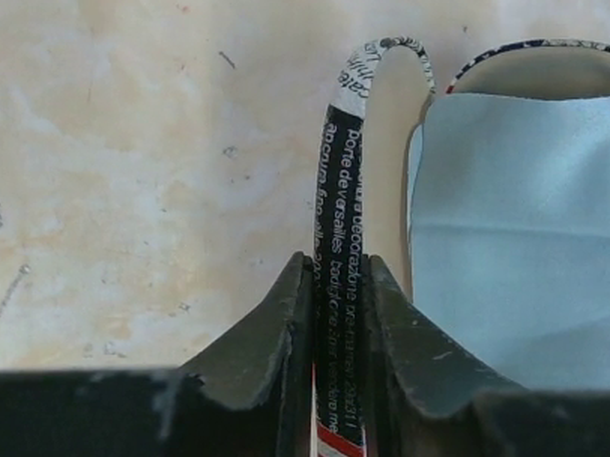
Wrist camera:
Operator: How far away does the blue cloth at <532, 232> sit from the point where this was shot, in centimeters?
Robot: ~15.1 centimeters
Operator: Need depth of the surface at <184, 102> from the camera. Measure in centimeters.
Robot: ~19.7 centimeters
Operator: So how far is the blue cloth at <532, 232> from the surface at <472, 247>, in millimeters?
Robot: ~17 millimeters
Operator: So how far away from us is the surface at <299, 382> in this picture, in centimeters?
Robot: ~9.0 centimeters
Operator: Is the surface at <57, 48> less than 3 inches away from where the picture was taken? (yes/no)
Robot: No
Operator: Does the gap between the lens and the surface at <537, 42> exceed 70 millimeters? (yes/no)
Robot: Yes
